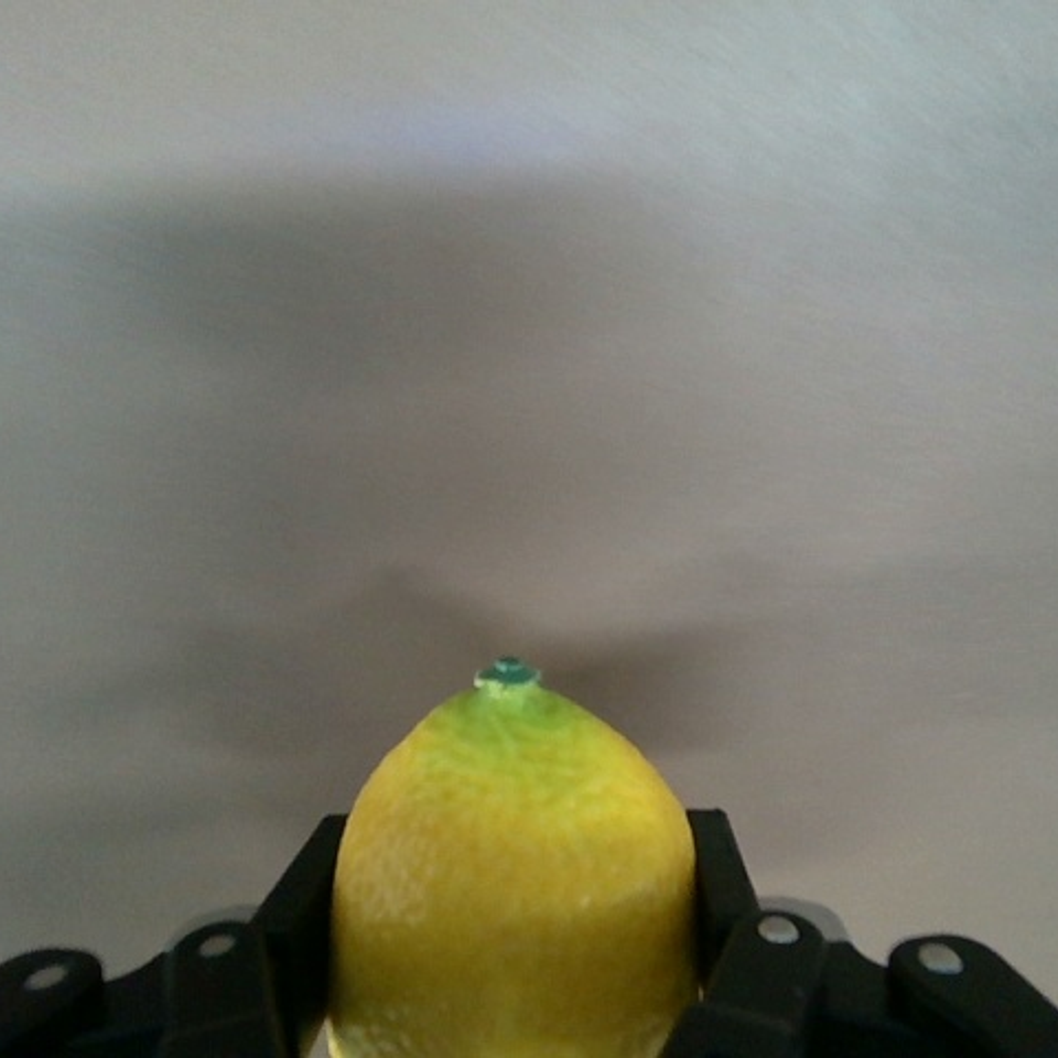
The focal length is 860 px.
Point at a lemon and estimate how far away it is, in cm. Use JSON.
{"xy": [514, 902], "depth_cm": 11.3}
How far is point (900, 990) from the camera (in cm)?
10.2
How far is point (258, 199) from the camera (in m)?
0.166
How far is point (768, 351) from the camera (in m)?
0.177
